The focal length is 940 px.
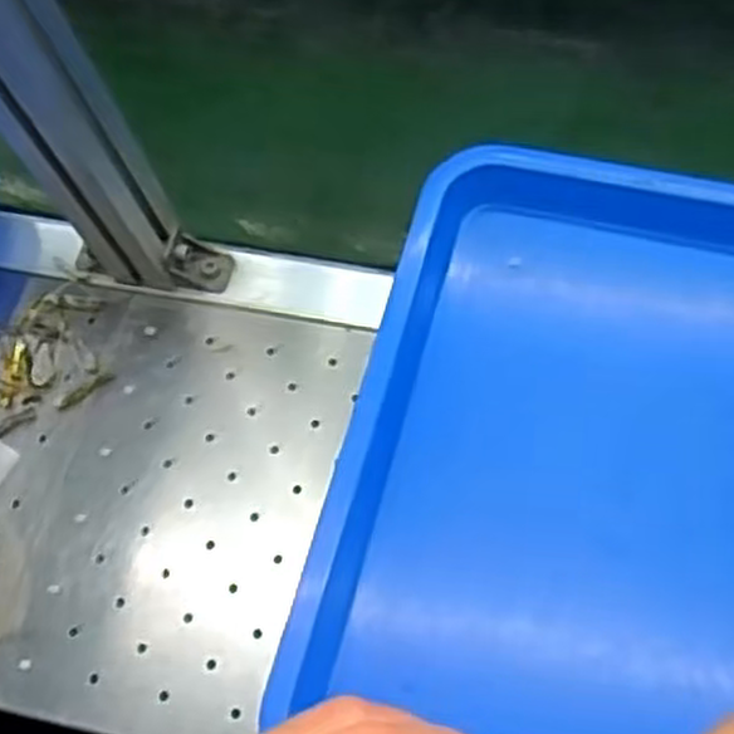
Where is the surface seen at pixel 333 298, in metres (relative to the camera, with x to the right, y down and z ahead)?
(-0.021, -0.044, 0.592)

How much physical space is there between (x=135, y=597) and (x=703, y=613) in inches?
11.84

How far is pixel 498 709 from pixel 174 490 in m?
0.213

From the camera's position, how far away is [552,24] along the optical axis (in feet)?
2.169

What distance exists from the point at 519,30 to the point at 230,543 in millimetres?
410

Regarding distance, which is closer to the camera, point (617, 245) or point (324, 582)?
point (324, 582)

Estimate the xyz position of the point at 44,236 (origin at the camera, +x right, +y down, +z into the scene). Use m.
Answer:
(-0.221, -0.091, 0.651)

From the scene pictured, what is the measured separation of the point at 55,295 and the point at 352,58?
26.8cm

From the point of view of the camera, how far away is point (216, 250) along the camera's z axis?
60.5 cm

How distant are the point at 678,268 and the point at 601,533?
0.168 m

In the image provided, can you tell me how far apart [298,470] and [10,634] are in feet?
0.573

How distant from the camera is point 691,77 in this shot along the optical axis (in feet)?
2.070

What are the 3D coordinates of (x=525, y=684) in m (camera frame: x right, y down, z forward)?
(0.081, 0.159, 0.486)

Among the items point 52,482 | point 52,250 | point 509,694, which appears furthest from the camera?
point 52,250

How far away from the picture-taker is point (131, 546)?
1.773 ft

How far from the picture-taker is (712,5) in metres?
0.649

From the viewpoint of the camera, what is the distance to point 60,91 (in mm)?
450

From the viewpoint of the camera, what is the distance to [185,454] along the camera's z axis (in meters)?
0.558

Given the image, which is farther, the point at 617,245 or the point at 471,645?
the point at 617,245

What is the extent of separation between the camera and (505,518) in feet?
1.692

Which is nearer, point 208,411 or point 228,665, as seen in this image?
point 228,665

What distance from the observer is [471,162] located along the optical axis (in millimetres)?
563

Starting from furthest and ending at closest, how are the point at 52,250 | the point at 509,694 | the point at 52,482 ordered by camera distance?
1. the point at 52,250
2. the point at 52,482
3. the point at 509,694
